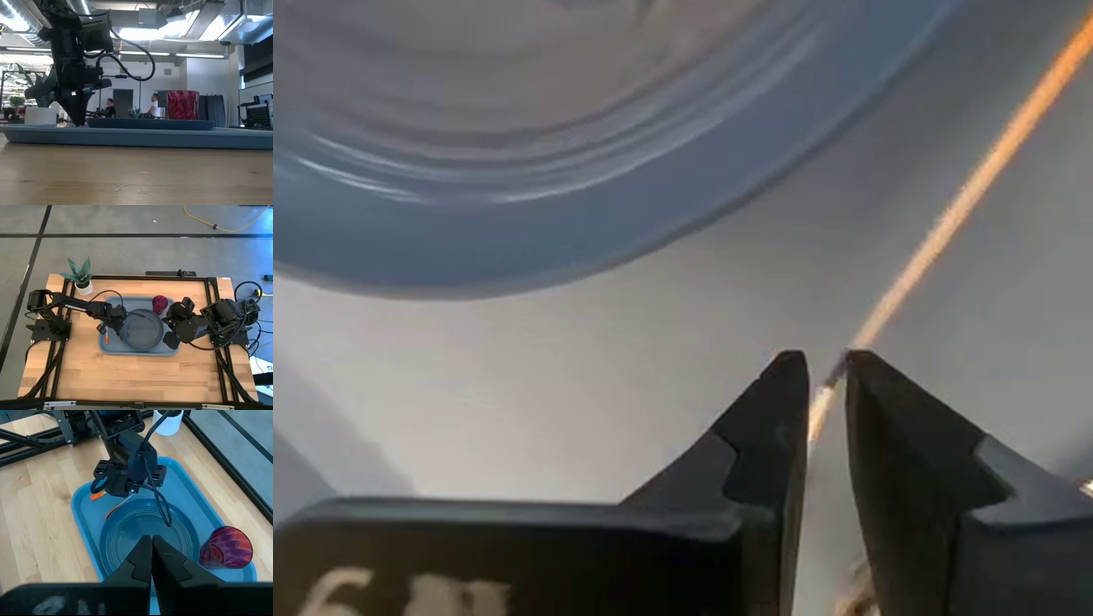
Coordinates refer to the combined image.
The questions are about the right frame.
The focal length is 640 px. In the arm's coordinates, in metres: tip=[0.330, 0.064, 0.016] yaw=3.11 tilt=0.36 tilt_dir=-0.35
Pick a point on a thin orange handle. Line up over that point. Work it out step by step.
Thin orange handle: at (997, 154)
Where the gripper would land: (841, 354)
Gap right in the picture ≈ 0.025 m
Gap up in the picture ≈ 0.038 m
Picture right, in the arm's axes = (cos(yaw), sin(yaw)) = (cos(3.11), sin(3.11)) = (-1.000, 0.032)
Picture up, in the arm's axes = (-sin(yaw), cos(yaw)) = (-0.032, -1.000)
Move = gap right · picture right + gap up · picture up = 0.025 · (-1.000, 0.032) + 0.038 · (-0.032, -1.000) = (-0.026, -0.037) m
Target = tip + move = (0.330, 0.064) + (-0.026, -0.037) = (0.304, 0.027) m
Length of the move = √((-0.026)² + (-0.037)²) = 0.045 m
Lined up already (within 0.02 m)? 0.045 ≥ 0.02, so no
